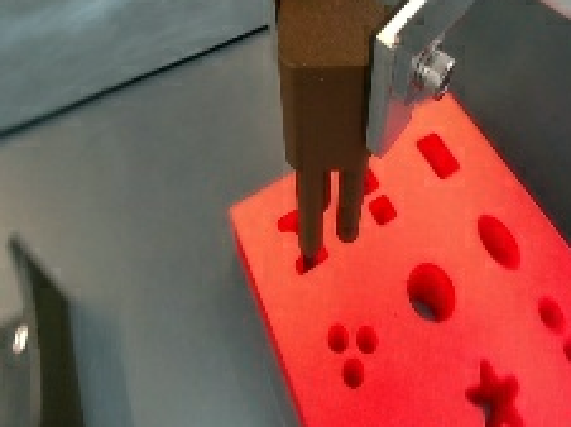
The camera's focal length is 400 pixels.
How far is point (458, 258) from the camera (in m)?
0.305
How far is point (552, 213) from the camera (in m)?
0.372
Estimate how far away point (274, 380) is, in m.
0.309
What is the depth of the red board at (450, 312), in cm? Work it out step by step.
Real size ≈ 22.9 cm
Endpoints: (295, 395), (570, 250)
Size in the image = √((570 − 295)² + (395 − 250)²) = 311 px
Depth = focal length × real size ÷ size in the image = 400 × 22.9 ÷ 311 = 29.5 cm
